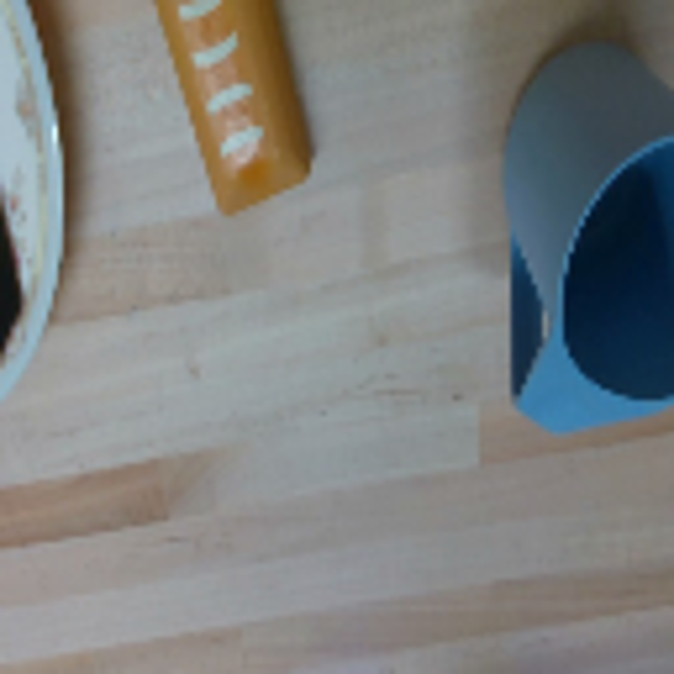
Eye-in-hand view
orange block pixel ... <234, 102>
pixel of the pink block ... not in the image
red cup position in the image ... red cup not visible
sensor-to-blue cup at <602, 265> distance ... 0.299m
